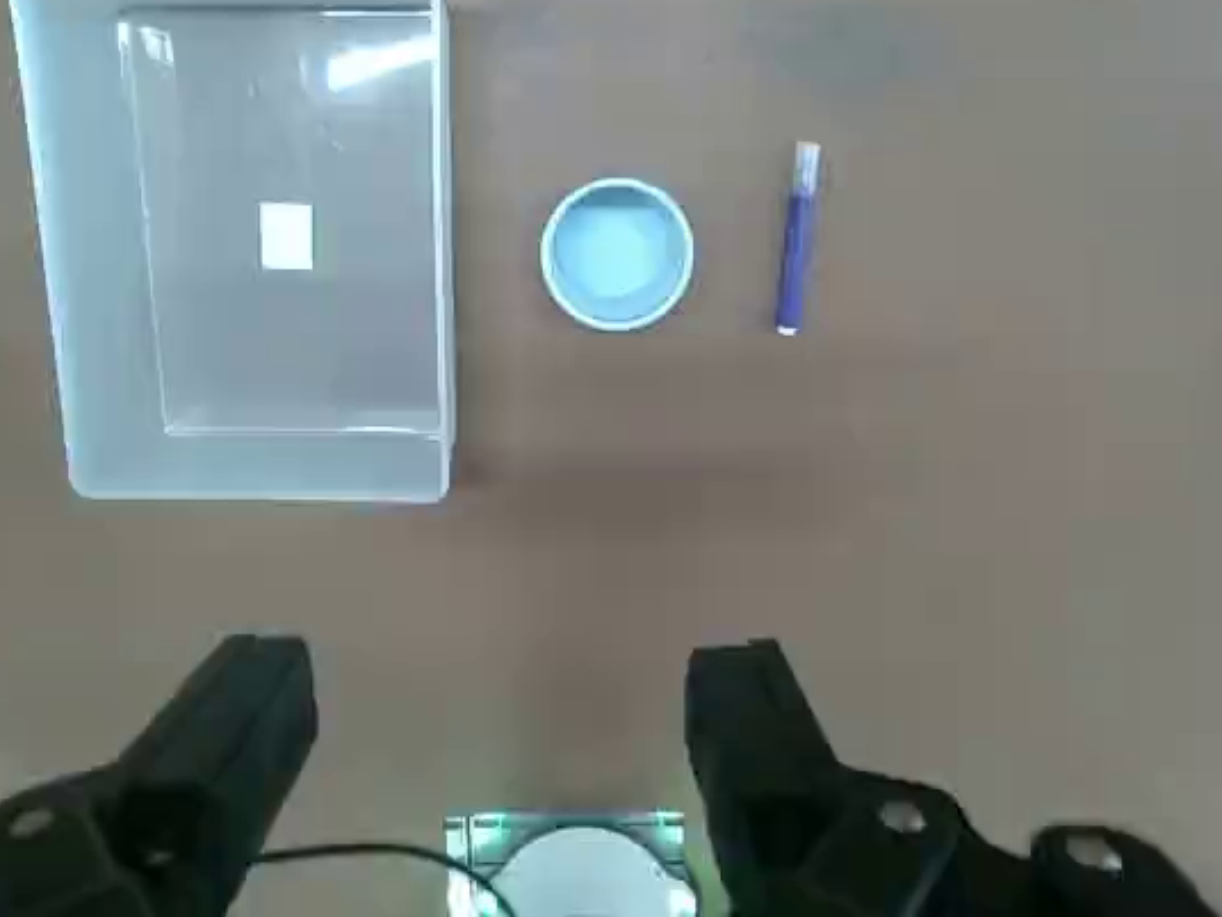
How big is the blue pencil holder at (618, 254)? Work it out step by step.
Real span ≈ 10.2 cm
Opposite edges: (539, 255), (694, 255)
Apparent span = 694 - 539 = 155 px
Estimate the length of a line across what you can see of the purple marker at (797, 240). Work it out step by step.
Real span ≈ 13.2 cm
Opposite edges: (785, 334), (811, 142)
Apparent span = √((811 - 785)² + (334 - 142)²) = 194 px
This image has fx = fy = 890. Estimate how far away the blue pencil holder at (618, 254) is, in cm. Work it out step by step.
Distance = focal length × real span / apparent span = 890 × 10.2 / 155 = 58.6 cm
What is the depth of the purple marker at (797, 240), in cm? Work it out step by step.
Distance = focal length × real span / apparent span = 890 × 13.2 / 194 = 60.6 cm
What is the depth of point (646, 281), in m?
0.616
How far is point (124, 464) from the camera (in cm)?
58.6
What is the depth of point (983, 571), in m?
0.673
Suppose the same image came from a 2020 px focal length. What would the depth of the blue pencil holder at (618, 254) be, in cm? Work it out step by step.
Distance = focal length × real span / apparent span = 2020 × 10.2 / 155 = 132.9 cm
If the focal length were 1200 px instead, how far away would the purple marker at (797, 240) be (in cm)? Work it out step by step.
Distance = focal length × real span / apparent span = 1200 × 13.2 / 194 = 81.6 cm
